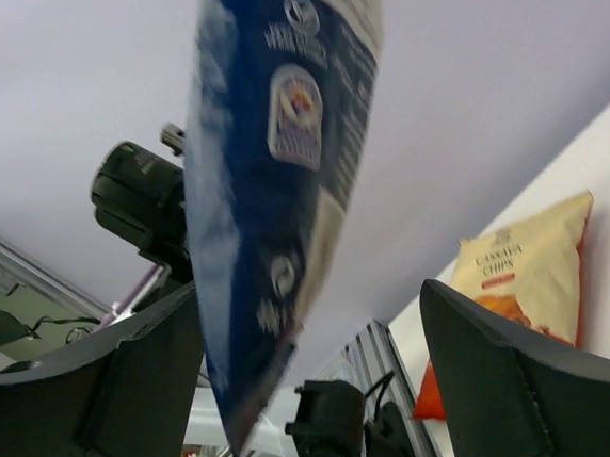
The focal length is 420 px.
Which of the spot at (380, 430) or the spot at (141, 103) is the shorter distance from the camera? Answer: The spot at (380, 430) is nearer the lens.
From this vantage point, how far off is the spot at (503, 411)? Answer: Close to 3 in.
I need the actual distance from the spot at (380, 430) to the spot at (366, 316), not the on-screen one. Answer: Around 10 in, point to point.
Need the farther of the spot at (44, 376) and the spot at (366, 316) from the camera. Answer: The spot at (366, 316) is farther.
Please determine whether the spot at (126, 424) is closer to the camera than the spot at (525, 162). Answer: yes
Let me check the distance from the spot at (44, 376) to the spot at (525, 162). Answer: roughly 29 in
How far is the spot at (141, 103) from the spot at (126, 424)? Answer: It's about 25 in.
